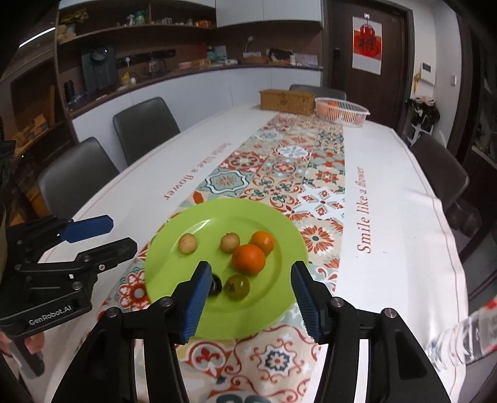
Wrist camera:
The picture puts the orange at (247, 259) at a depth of 20.9 cm.
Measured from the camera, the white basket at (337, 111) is 66.8 cm away.
